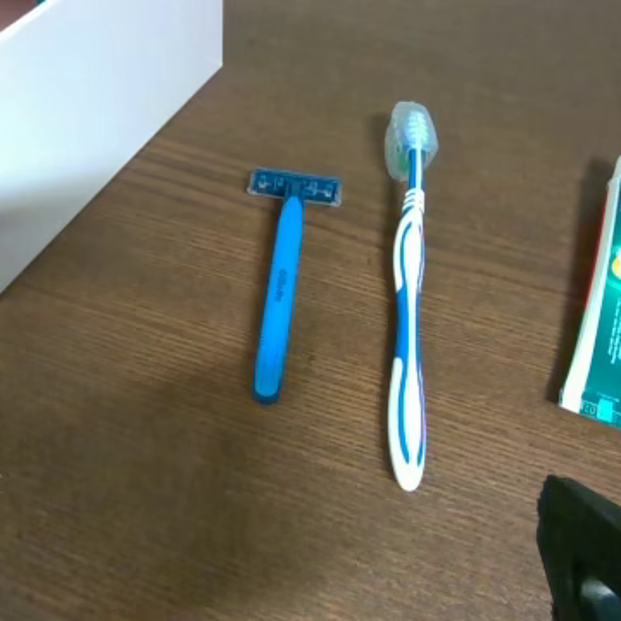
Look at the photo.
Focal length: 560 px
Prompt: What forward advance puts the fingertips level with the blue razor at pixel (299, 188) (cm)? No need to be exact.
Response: 19

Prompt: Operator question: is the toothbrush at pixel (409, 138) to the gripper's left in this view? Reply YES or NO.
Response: NO.

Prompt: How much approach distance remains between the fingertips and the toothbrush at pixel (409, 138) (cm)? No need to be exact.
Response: 20

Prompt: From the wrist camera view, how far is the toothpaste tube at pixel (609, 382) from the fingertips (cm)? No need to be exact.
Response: 18

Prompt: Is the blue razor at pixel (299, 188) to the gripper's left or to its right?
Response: right

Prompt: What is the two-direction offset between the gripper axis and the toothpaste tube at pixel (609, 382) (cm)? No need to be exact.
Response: 14 to the right / 4 down

